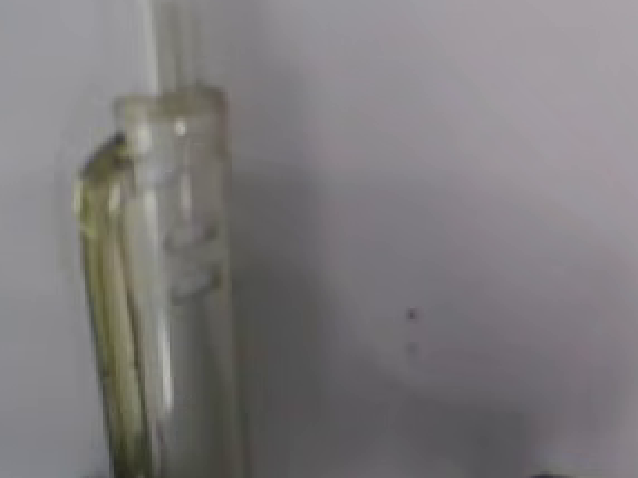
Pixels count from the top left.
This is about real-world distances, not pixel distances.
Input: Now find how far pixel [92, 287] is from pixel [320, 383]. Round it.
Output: 3cm
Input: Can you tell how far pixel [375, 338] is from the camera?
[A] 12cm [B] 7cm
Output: A
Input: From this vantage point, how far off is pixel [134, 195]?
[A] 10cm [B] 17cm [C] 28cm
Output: A
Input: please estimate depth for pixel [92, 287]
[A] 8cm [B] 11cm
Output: B
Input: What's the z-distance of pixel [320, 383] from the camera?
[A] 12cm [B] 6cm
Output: A
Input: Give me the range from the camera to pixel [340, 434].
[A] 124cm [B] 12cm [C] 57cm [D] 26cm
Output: B
